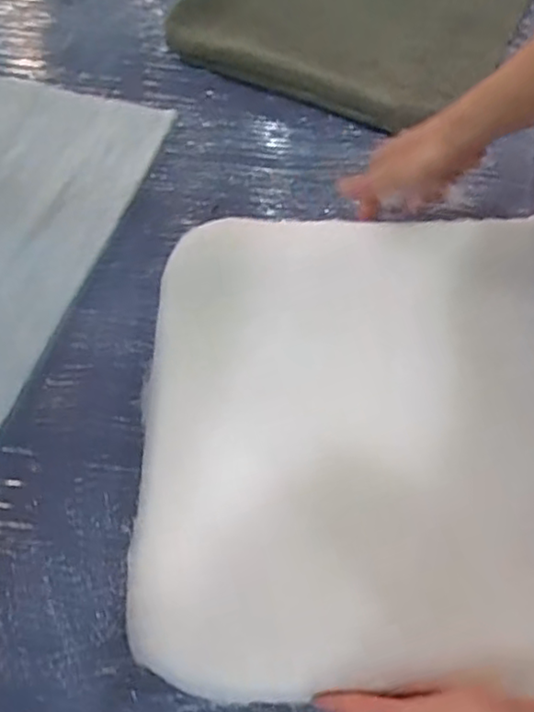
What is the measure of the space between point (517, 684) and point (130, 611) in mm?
312

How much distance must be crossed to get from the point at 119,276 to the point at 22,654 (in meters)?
0.40

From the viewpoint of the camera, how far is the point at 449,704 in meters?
0.44

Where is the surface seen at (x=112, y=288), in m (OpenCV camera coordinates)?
(-0.176, -0.078, 0.762)

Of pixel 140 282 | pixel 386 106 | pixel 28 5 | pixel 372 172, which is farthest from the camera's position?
pixel 28 5

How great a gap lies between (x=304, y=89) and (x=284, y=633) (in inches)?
27.52

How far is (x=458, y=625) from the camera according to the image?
51.7cm

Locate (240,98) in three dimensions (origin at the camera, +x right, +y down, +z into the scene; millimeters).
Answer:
(-36, -351, 911)

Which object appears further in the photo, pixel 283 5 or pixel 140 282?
pixel 283 5

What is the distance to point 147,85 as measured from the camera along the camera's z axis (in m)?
0.93

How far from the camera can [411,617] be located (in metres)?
0.52

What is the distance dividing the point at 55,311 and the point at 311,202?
1.101 feet

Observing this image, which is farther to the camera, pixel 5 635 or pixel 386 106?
pixel 386 106

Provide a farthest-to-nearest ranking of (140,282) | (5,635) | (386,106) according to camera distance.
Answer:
(386,106) → (140,282) → (5,635)

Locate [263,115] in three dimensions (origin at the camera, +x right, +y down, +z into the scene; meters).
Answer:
(-0.004, -0.325, 0.899)

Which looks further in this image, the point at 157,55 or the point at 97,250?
the point at 157,55

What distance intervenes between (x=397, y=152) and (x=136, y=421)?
37.5 centimetres

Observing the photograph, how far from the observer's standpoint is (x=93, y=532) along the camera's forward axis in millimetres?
632

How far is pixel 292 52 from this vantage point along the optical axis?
93.0 centimetres

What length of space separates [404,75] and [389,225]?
1.064 feet

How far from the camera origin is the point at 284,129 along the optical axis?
0.88 m

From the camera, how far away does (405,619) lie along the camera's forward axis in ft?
1.71

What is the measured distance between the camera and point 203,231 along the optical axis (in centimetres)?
70.3
